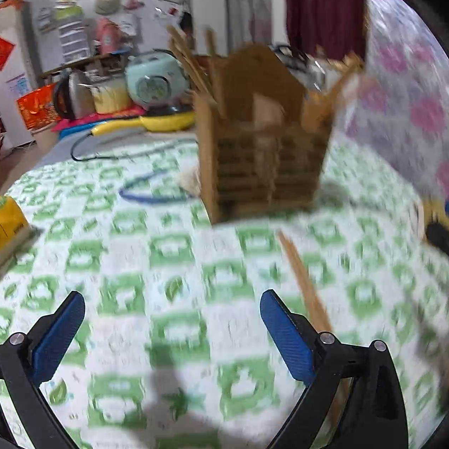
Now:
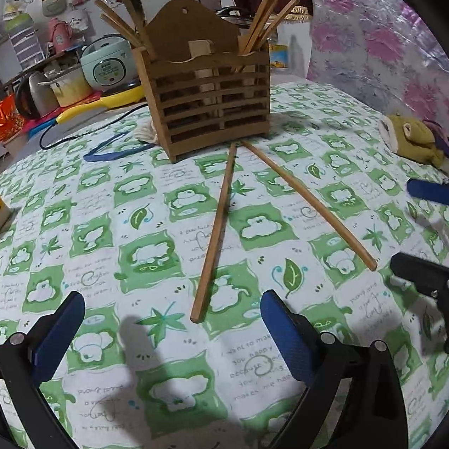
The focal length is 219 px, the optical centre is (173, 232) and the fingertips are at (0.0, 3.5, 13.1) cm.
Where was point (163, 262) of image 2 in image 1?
[194, 345]
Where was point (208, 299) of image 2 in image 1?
[228, 387]
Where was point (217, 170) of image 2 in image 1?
[256, 248]
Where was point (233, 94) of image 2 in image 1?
[287, 166]
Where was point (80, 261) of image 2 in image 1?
[108, 322]
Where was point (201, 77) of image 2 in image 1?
[262, 145]
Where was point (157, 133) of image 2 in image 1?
[201, 188]
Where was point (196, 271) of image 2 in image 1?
[223, 359]
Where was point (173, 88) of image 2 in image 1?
[233, 153]
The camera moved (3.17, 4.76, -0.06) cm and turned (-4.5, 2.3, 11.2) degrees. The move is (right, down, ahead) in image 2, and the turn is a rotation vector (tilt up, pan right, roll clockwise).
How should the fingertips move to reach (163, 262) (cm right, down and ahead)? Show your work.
Same point in image 1: (194, 345)
Lens distortion: too large to triangulate
Depth ≈ 15.7 cm
Right of the camera = (x - centre x) * depth / focal length = (163 - 173) * 15.7 / 219 = -0.7 cm
Down from the camera = (y - centre y) * depth / focal length = (262 - 232) * 15.7 / 219 = 2.2 cm
From the fingertips = (right, down, depth) - fingertips = (-0.7, 2.2, 15.7) - (0.0, 3.5, 13.1) = (-0.7, -1.3, 2.6) cm
Between the fingers? no
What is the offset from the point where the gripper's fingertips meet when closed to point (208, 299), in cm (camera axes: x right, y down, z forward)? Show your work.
Same point in image 1: (228, 387)
Lens distortion: too large to triangulate
Depth ≈ 13.3 cm
Right of the camera ≈ 2.2 cm
Down from the camera ≈ 4.3 cm
From the fingertips = (right, down, depth) - fingertips = (2.2, 4.3, 13.3) - (0.0, 3.5, 13.1) = (2.2, 0.8, 0.2) cm
Between the fingers? maybe
